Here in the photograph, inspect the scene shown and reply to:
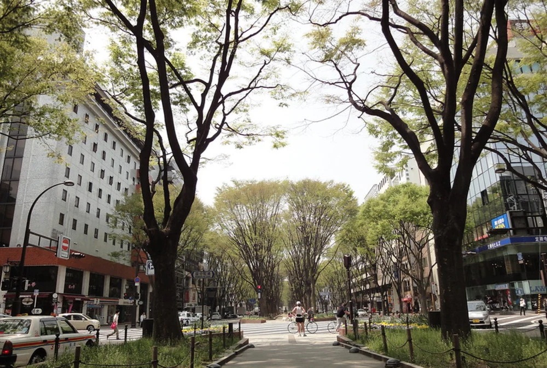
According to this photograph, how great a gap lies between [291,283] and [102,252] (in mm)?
21493

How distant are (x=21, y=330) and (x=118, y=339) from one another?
46.4 feet

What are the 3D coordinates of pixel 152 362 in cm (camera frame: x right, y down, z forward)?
(-199, 294, 675)

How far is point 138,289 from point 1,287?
814 inches

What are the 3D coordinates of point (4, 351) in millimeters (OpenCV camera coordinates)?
(-5539, 3436, 8414)

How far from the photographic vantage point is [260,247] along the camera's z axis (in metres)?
34.3

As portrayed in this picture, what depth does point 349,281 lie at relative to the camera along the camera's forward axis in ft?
54.3

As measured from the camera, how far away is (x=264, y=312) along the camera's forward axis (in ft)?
131

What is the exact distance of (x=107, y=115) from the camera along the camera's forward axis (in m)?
41.5

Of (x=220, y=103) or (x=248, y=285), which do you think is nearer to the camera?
(x=220, y=103)

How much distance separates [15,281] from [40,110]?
9.98 m

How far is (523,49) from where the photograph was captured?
13.5 meters

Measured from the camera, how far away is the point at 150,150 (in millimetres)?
11562

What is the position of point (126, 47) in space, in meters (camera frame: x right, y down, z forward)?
(-4.64, -4.30, 12.89)

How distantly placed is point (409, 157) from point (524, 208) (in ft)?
89.8

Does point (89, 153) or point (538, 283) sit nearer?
point (538, 283)

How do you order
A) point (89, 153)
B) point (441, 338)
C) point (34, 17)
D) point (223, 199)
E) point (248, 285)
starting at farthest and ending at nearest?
point (248, 285)
point (89, 153)
point (223, 199)
point (34, 17)
point (441, 338)

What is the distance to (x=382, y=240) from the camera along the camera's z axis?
115 ft

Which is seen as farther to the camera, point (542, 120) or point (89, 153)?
point (89, 153)

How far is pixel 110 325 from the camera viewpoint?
42594mm

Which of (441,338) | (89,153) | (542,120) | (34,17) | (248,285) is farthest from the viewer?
(248,285)

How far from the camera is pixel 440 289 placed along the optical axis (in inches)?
376

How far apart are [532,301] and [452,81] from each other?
32.5 m
